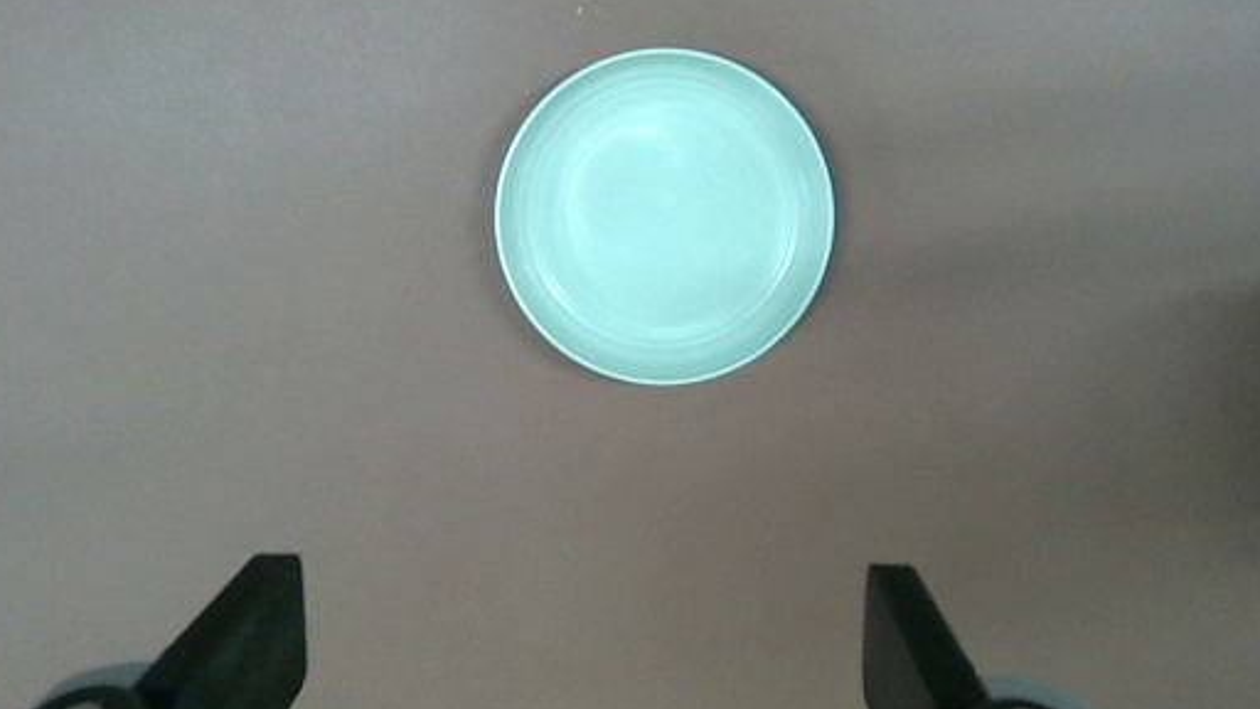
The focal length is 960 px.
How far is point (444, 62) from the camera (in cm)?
53.1
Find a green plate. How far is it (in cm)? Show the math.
Pixel: (668, 195)
Edges: (495, 216), (833, 216)
Size in pixels = 833 - 495 = 338 px
Real size ≈ 18.6 cm
Depth = focal length × real size / size in pixels = 960 × 18.6 / 338 = 52.8 cm
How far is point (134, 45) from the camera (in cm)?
53.1
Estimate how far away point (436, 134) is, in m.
0.538
